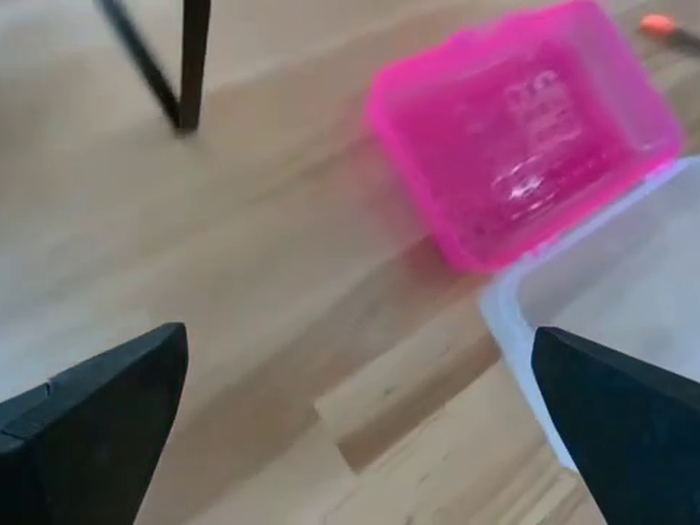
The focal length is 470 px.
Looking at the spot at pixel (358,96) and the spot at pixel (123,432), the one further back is the spot at pixel (358,96).
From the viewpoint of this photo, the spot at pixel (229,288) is 25.2cm away.
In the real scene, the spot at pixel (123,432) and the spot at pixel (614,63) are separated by 40.5cm, point to point.
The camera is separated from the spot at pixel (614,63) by 35.7cm.
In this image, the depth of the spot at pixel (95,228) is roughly 23.6cm.
